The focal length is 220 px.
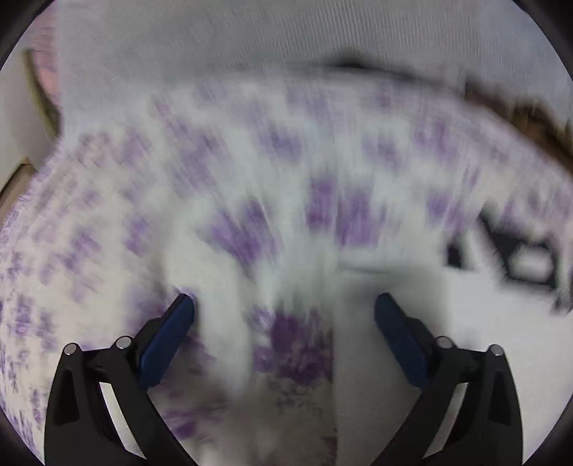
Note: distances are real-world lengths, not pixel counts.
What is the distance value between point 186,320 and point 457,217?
202 millimetres

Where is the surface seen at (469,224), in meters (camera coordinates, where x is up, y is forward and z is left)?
(0.009, 0.131, -0.149)

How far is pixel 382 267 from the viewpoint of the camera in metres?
0.12

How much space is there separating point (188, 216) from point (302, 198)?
80mm

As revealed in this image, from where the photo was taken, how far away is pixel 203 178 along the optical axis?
16.5 centimetres

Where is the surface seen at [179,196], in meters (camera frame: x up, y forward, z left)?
(0.030, 0.153, 0.080)

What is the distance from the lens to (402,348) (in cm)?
7.3

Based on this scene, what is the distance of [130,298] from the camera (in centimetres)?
10.4

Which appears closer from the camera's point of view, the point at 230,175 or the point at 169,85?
the point at 230,175

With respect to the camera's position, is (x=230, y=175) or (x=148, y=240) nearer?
(x=148, y=240)

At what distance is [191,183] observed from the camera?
0.16m

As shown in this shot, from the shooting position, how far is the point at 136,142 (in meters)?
0.26

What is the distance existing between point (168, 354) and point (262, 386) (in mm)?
47

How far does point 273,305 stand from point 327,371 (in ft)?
0.15

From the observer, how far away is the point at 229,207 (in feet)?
0.48

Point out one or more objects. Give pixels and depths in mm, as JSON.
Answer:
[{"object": "purple-flowered bedspread", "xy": [222, 186], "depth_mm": 159}]

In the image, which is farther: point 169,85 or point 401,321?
point 169,85

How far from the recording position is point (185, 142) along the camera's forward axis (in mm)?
213
